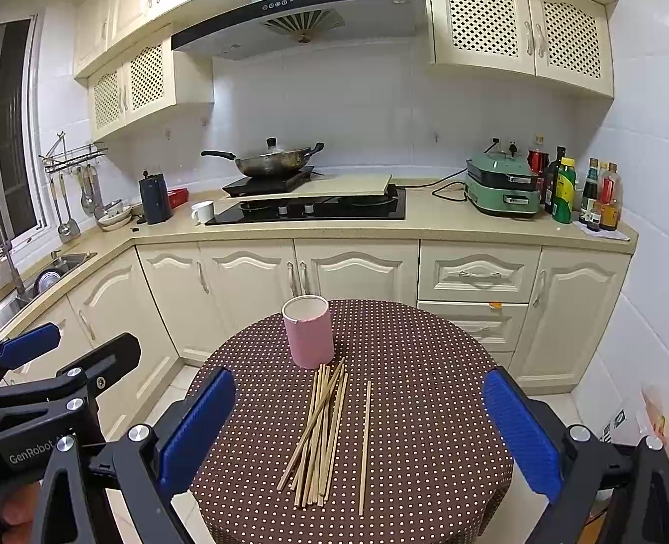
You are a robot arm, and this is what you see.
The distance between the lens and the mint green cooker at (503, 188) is 88.0 centimetres.
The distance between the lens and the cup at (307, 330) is 49.6 centimetres.
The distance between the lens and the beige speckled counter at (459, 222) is 90.9 centimetres.
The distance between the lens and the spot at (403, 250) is 93.0 centimetres.
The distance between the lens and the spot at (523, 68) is 75.5 centimetres.
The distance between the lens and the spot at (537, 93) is 99.0 centimetres.
